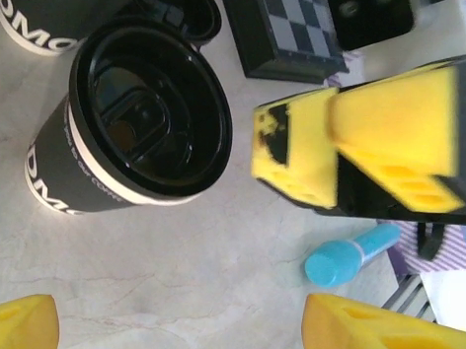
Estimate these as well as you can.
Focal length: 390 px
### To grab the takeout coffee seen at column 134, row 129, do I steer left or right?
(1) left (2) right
1

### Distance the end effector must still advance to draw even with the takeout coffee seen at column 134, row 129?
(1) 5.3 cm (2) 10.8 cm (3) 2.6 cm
2

